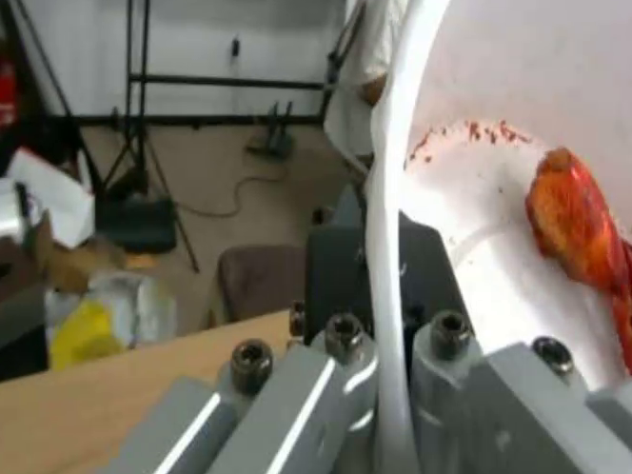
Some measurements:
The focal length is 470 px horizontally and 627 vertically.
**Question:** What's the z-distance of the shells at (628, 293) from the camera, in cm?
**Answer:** 19.8 cm

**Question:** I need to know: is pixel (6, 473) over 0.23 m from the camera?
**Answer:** yes

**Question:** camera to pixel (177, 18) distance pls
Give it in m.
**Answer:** 2.732 m

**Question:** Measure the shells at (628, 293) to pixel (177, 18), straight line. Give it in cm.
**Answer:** 288.7 cm

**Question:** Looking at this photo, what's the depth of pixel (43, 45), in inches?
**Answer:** 99.0 in

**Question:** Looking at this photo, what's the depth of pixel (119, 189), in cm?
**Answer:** 218.9 cm

